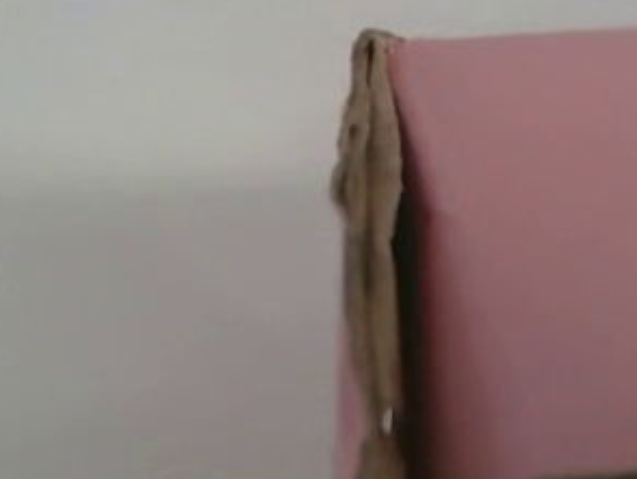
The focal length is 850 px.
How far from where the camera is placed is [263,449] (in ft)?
0.865

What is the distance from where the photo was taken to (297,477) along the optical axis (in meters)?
0.260

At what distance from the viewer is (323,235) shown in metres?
0.327

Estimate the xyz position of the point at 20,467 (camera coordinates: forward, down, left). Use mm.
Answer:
(244, 66, 86)

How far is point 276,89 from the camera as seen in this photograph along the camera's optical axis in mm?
373

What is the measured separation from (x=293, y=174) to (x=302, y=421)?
0.365 ft

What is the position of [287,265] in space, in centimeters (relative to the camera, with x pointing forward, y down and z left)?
(31.4, 1.0, 1.1)

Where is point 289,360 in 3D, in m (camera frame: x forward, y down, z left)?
(0.287, 0.041, 0.010)

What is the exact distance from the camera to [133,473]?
0.821 feet

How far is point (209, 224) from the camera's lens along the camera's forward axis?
319mm

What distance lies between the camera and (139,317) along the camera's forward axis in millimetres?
286

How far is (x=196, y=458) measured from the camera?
0.845 feet

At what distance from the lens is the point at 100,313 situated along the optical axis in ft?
0.931
